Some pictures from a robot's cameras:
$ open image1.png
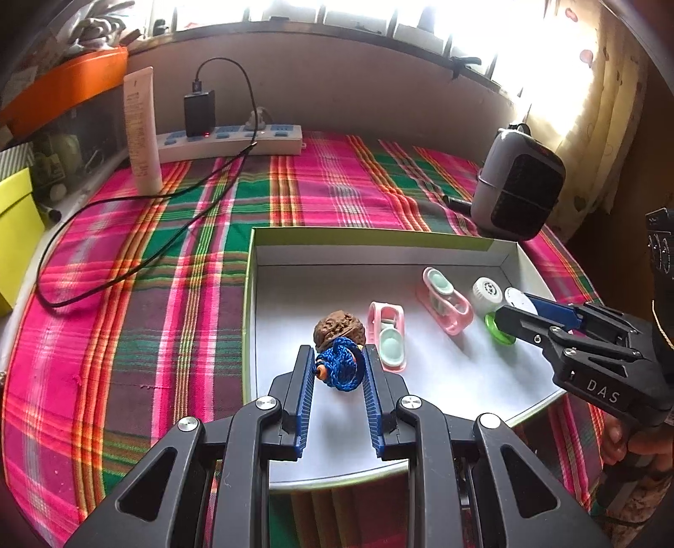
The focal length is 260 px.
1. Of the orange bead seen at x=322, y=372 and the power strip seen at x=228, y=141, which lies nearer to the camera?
The orange bead.
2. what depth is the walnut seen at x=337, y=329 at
About 13.4 centimetres.
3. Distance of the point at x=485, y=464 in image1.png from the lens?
About 4.9 centimetres.
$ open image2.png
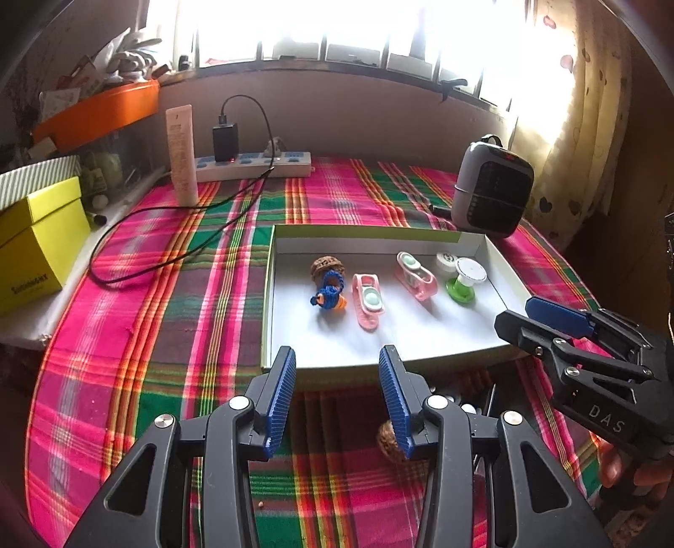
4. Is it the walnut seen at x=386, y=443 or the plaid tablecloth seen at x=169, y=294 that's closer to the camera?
The walnut.
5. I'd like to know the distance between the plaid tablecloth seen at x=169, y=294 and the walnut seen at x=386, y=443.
About 21.7 centimetres.
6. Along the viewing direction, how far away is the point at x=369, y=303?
About 19.2 centimetres.
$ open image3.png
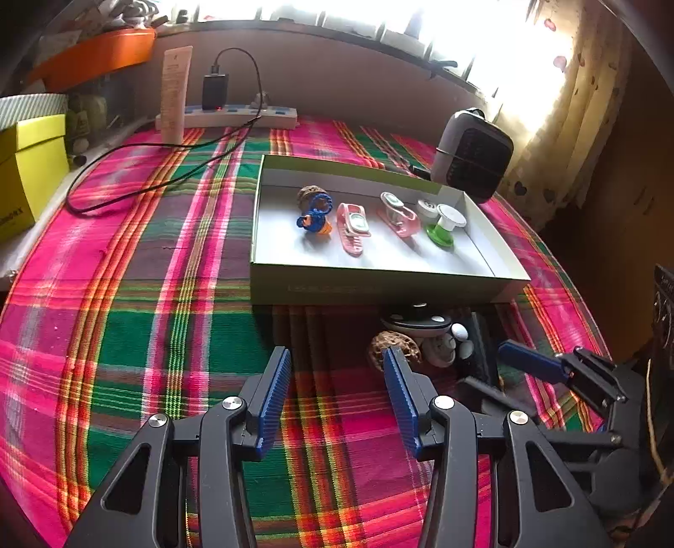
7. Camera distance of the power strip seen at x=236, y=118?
About 33.9 centimetres.
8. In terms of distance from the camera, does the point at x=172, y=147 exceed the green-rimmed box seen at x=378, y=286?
Yes.
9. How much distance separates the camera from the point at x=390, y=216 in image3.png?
About 24.0 centimetres.
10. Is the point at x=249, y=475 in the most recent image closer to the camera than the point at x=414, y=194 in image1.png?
Yes.
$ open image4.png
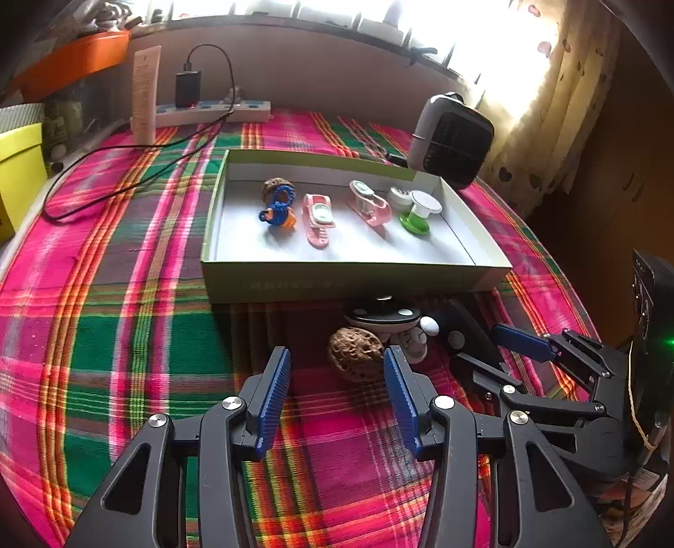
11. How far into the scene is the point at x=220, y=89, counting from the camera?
About 39.6 centimetres.
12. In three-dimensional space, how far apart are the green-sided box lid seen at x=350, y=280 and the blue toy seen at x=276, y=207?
About 7.9 centimetres.
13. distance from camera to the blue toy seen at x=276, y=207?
About 17.9 centimetres.
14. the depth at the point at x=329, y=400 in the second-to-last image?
About 12.8 centimetres.
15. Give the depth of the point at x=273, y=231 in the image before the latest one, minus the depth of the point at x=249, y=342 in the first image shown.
7.6 centimetres.
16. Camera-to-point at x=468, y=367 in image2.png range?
About 17.2 centimetres.
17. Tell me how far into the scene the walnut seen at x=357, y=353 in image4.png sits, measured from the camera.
About 12.2 centimetres.
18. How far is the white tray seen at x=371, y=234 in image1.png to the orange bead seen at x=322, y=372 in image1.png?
About 10.4 centimetres.
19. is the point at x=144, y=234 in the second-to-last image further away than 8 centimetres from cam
Yes.
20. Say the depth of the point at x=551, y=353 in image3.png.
About 19.5 centimetres.
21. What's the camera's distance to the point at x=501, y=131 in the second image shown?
About 54.4 centimetres.
